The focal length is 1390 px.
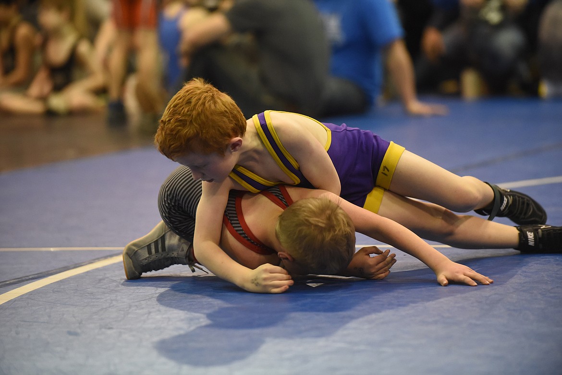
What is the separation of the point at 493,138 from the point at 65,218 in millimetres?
4228

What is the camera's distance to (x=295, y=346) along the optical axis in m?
3.20

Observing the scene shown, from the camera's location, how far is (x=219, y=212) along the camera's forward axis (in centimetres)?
422

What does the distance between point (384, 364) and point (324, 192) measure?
134 centimetres

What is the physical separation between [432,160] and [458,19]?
29.0 ft

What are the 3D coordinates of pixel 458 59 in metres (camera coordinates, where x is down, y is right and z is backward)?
(-1.51, 2.10, -16.42)

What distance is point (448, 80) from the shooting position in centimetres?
1811

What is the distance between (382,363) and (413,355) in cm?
10

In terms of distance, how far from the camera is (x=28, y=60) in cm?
1755

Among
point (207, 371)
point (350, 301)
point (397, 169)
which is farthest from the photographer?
point (397, 169)

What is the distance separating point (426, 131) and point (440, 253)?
659cm

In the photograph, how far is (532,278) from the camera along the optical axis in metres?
4.06

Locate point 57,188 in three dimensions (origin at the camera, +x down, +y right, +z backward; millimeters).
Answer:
(7, -1282, -7996)

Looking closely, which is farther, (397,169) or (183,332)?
(397,169)

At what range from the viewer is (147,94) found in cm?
1287

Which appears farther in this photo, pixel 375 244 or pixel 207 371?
pixel 375 244

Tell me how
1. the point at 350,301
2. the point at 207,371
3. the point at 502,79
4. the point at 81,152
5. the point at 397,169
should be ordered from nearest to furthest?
the point at 207,371 < the point at 350,301 < the point at 397,169 < the point at 81,152 < the point at 502,79

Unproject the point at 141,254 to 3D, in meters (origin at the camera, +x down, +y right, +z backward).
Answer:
(0.22, -0.46, -4.59)

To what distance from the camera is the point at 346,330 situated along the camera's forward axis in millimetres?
3367

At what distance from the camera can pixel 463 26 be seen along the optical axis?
15211 millimetres

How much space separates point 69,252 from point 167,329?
1847 millimetres

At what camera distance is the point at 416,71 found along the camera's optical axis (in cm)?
1856

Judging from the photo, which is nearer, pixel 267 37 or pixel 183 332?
pixel 183 332
